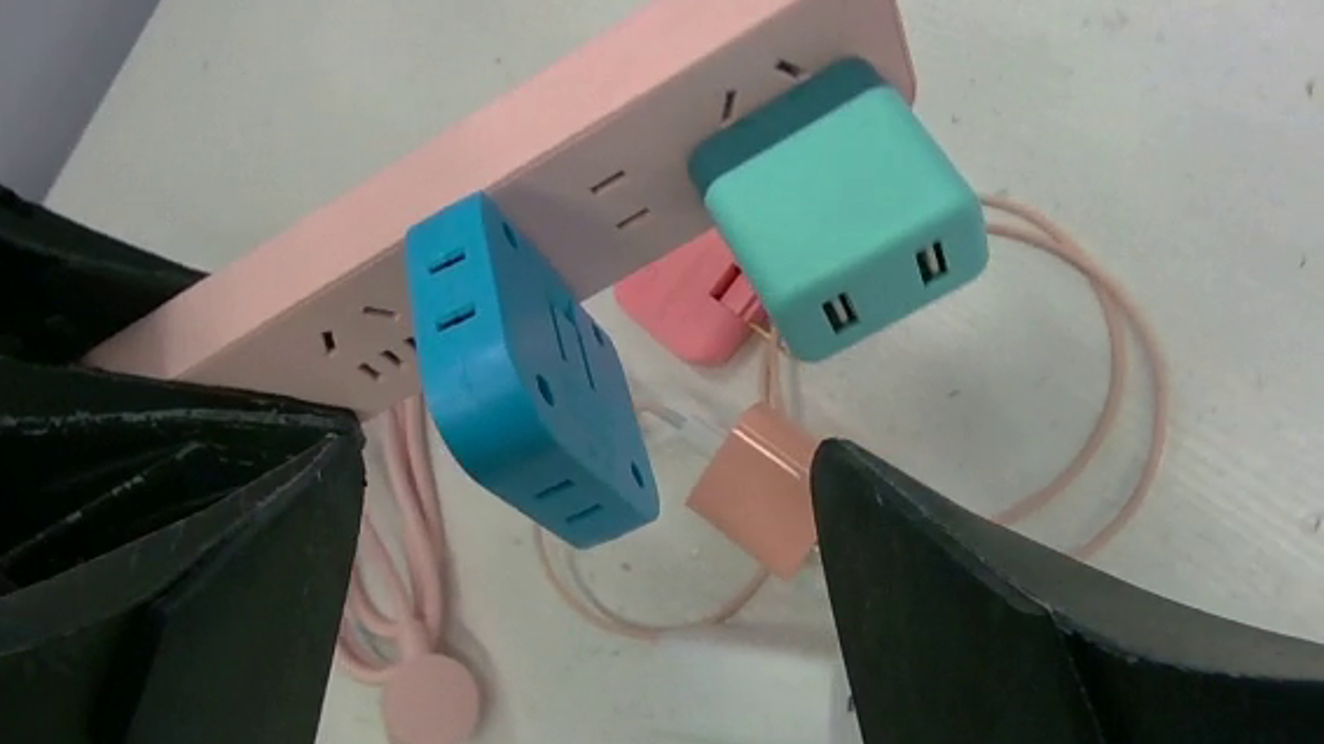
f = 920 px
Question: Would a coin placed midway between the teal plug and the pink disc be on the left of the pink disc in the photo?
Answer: No

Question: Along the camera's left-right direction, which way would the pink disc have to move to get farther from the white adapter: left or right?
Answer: Left

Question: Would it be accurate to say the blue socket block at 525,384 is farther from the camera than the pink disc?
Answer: No

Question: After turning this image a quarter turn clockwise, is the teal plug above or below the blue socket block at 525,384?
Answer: Below

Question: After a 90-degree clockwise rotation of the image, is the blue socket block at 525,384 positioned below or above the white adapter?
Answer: Above

